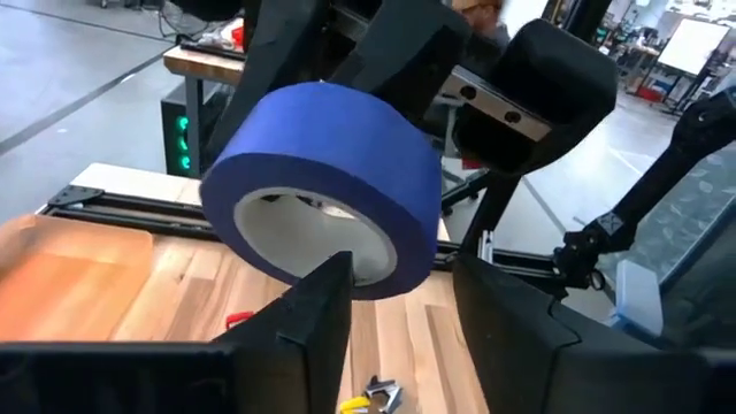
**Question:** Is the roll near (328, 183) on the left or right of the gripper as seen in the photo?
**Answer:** left

